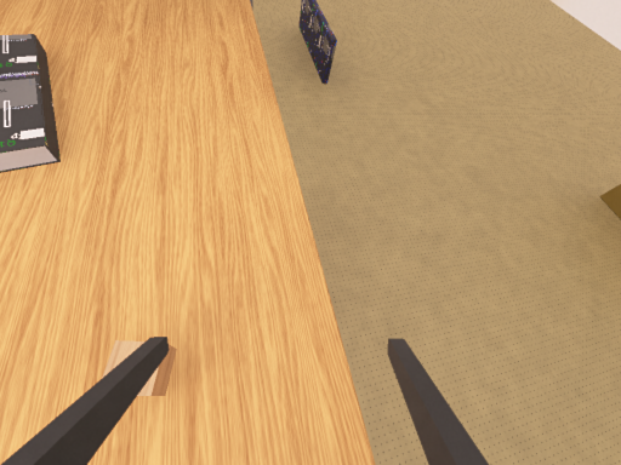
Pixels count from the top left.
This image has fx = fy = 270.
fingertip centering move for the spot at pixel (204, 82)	left: 14.9 centimeters, up: 20.1 centimeters
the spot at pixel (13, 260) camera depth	23.8 centimeters
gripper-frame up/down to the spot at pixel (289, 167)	up: 7.5 centimeters
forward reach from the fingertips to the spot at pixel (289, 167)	26.1 centimeters
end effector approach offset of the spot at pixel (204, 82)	34.7 centimeters
